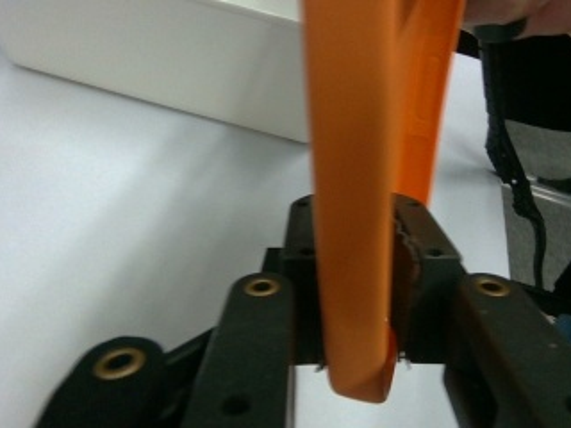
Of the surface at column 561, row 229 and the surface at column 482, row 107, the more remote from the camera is the surface at column 561, row 229.
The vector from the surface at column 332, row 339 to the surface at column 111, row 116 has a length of 279 mm.
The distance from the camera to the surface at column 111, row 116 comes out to 300 mm.
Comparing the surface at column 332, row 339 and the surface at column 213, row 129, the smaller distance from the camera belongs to the surface at column 332, row 339.
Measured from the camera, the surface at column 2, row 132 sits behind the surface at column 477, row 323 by 215 mm.
